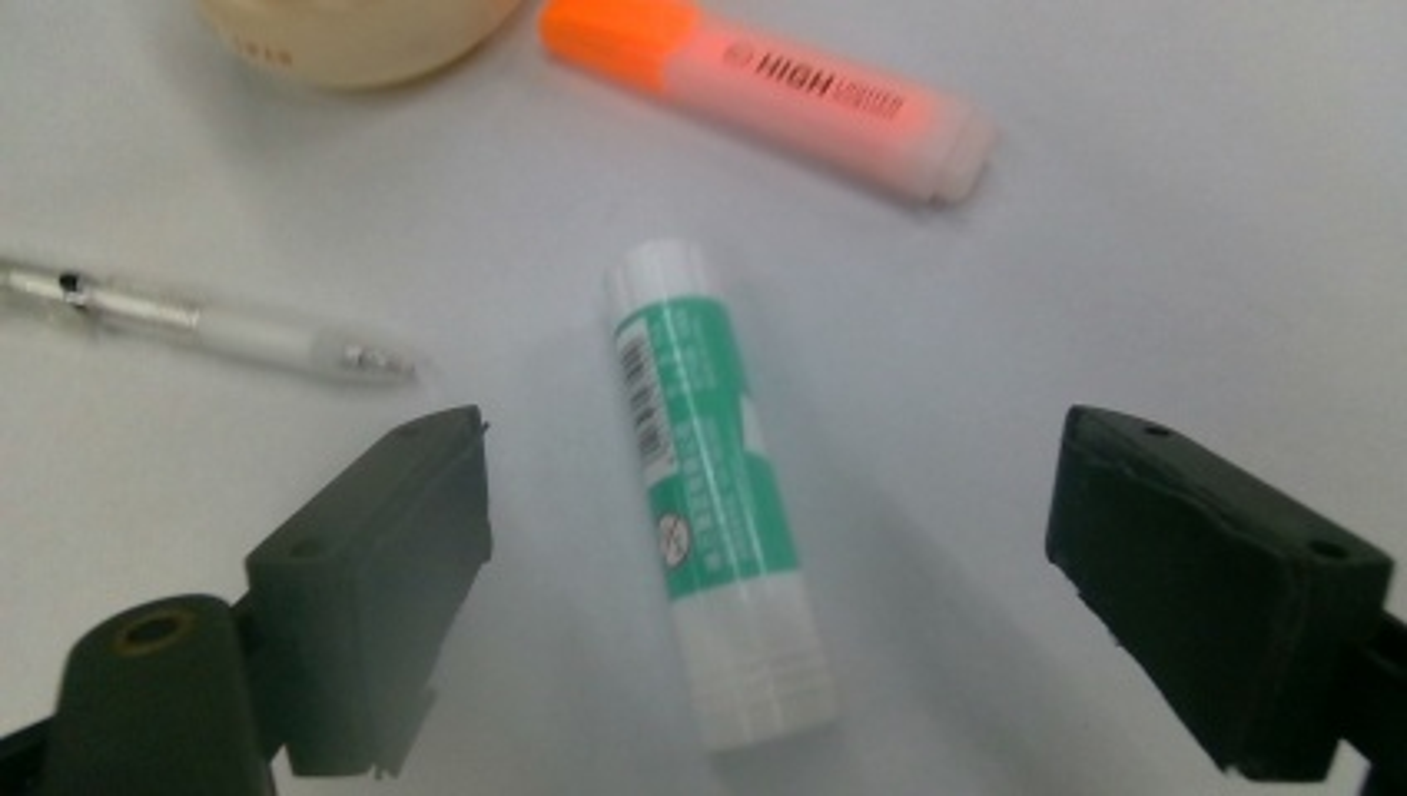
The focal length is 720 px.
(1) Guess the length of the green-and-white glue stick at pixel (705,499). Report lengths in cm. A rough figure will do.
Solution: 10
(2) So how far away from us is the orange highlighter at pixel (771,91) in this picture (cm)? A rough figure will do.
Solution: 17
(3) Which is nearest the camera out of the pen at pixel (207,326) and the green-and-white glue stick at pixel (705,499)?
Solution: green-and-white glue stick
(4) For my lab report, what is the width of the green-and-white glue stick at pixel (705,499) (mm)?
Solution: 25
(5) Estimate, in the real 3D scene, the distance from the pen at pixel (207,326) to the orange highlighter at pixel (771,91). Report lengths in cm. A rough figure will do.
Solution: 15
